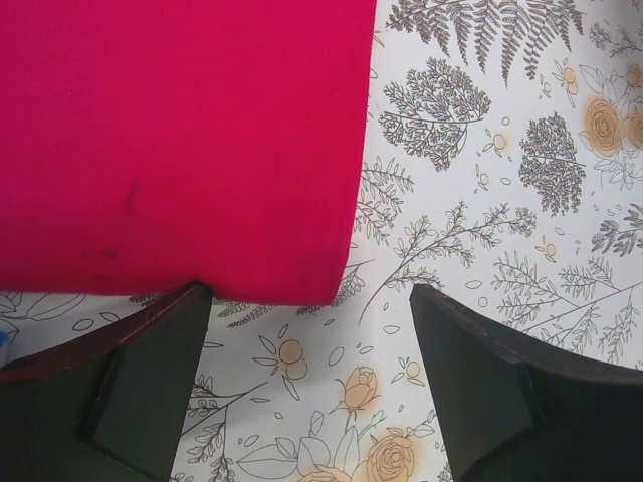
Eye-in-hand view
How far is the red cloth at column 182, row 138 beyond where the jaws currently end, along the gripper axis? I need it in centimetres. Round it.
4 centimetres

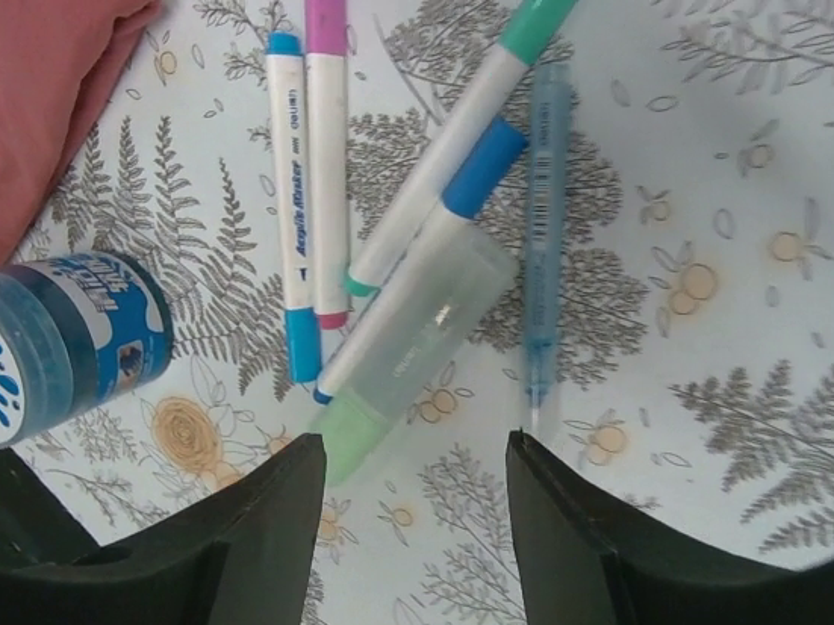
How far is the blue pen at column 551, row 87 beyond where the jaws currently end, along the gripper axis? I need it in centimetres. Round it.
10 centimetres

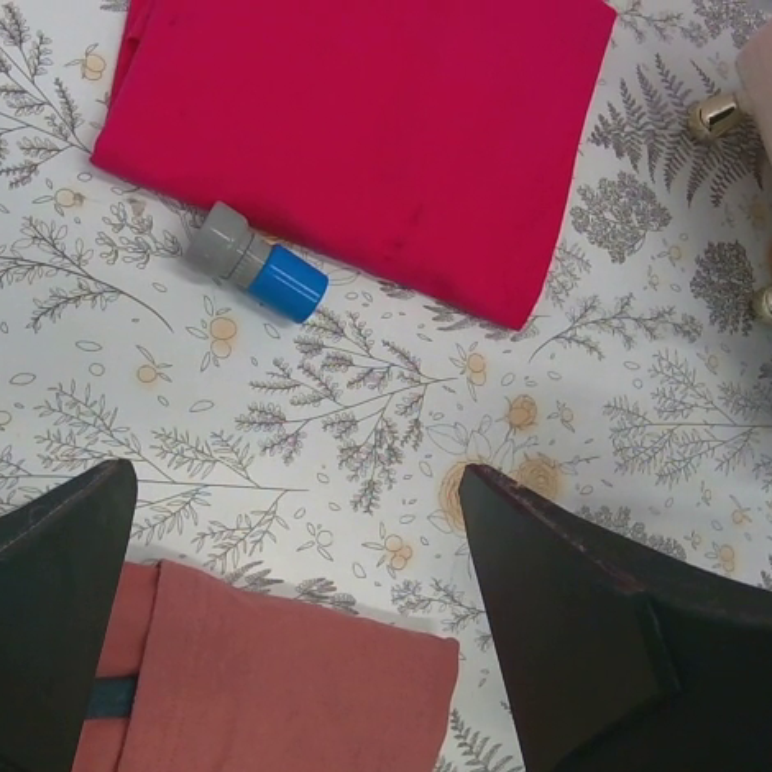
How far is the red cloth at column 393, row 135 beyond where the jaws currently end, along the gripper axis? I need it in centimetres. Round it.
23 centimetres

